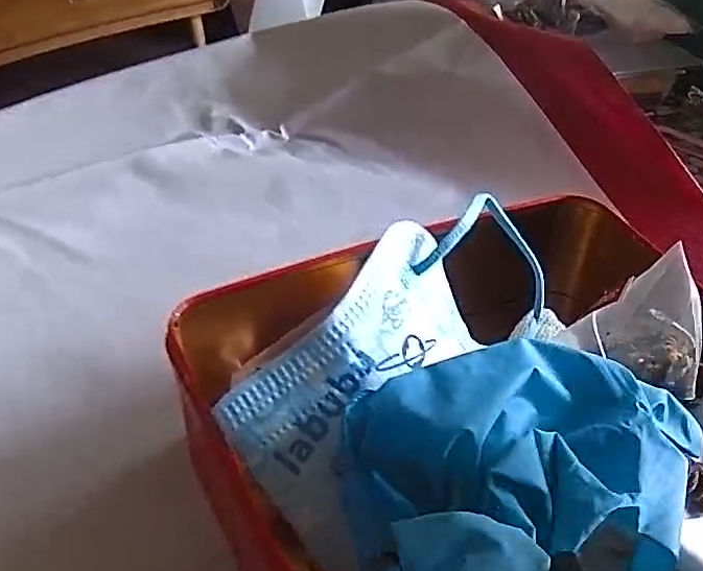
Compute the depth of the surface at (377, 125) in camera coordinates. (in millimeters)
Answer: 448 millimeters
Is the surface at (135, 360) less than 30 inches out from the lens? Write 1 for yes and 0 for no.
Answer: 1
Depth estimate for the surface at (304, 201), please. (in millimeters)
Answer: 410 millimeters
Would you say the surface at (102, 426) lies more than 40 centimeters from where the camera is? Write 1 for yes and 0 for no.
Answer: 0
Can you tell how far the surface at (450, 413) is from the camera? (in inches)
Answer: 7.3 inches
